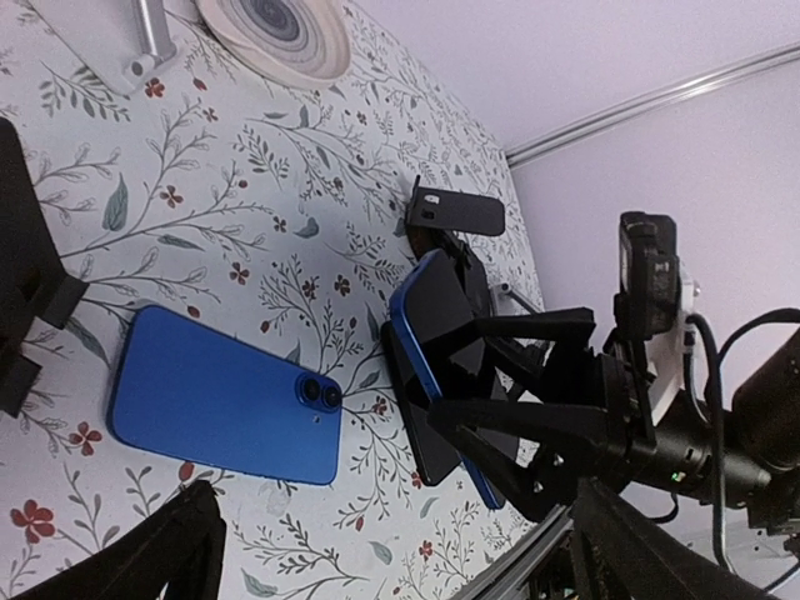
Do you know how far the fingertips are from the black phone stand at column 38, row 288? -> ~6.4 in
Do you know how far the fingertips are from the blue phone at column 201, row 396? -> ~5.6 in
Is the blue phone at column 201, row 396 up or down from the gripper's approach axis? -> down
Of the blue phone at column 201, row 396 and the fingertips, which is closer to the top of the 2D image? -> the blue phone at column 201, row 396
